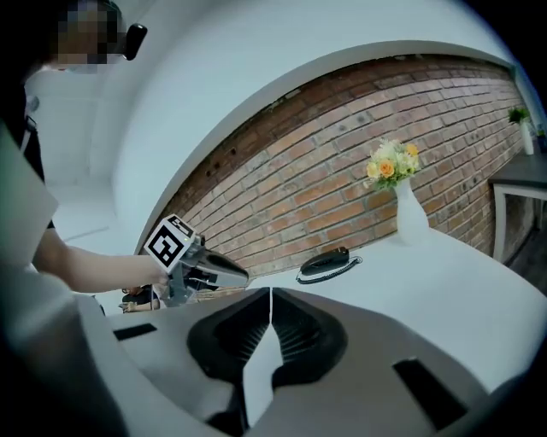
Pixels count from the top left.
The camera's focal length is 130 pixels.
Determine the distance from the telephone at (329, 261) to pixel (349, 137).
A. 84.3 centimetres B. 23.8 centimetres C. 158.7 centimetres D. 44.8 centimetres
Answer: D.
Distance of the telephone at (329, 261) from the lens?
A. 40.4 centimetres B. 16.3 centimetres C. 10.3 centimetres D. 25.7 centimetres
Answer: A.
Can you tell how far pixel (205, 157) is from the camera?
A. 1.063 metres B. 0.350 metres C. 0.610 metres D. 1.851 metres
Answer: C.
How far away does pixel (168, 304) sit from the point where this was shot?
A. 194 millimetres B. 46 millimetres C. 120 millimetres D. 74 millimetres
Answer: A.
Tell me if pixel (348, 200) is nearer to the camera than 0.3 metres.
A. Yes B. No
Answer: B.
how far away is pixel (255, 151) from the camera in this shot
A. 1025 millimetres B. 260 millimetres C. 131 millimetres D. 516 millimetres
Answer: D.
